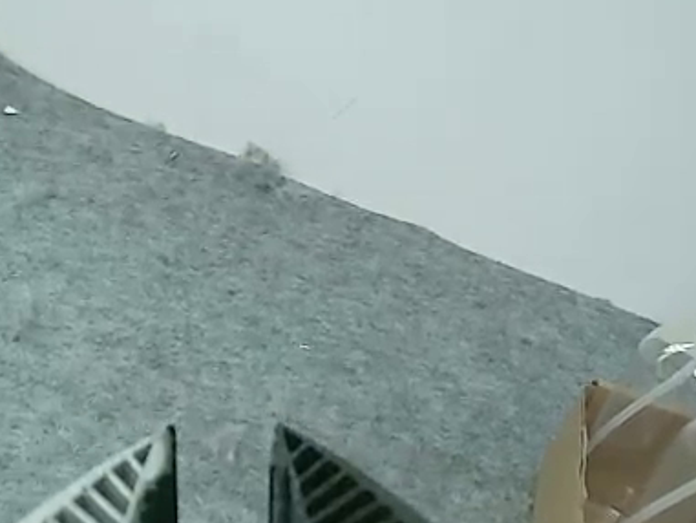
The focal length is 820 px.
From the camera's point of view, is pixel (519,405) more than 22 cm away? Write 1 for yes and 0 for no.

1

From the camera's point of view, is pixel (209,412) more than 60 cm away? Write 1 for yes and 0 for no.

0

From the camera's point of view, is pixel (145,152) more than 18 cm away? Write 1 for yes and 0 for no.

1

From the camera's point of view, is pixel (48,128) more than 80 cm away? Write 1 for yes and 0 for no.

0

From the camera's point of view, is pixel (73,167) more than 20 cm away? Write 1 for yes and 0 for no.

1

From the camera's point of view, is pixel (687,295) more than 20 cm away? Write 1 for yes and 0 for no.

1

